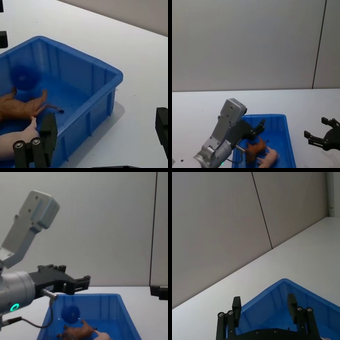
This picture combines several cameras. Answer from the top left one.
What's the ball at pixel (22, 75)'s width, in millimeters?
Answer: 47 mm or so.
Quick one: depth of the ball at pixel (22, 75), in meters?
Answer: Its depth is about 0.370 m.
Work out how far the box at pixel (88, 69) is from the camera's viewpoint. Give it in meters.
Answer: 0.368 m.
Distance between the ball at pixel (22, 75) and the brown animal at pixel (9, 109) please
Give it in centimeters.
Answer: Looks like 6.0 cm.
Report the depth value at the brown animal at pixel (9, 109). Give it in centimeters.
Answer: It's 32.9 cm away.
